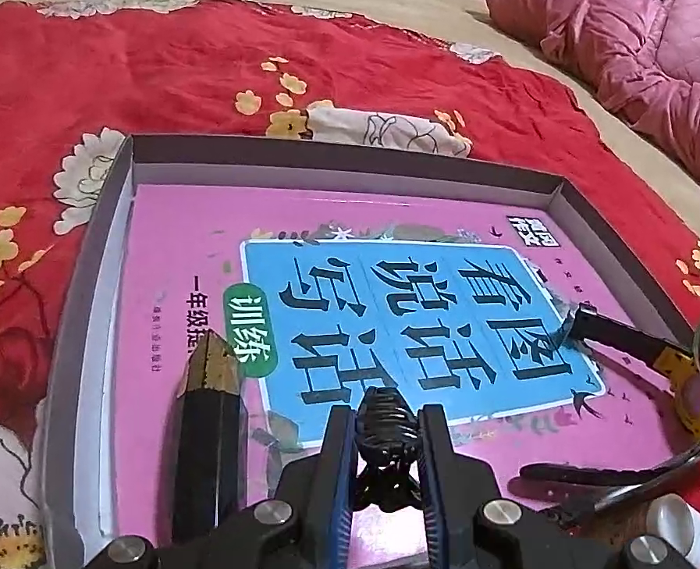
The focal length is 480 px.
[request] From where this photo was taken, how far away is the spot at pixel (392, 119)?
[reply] 35.1 cm.
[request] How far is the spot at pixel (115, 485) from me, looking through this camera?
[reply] 13.4 cm.
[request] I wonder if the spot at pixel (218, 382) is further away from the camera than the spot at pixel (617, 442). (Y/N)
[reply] N.
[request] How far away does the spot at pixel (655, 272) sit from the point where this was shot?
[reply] 32.7 cm.
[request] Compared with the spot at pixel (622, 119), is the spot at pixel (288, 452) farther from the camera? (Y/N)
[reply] N.
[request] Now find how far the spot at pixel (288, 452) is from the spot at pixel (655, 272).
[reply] 32.1 cm.
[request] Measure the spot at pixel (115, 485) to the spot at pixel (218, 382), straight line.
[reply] 5.1 cm.
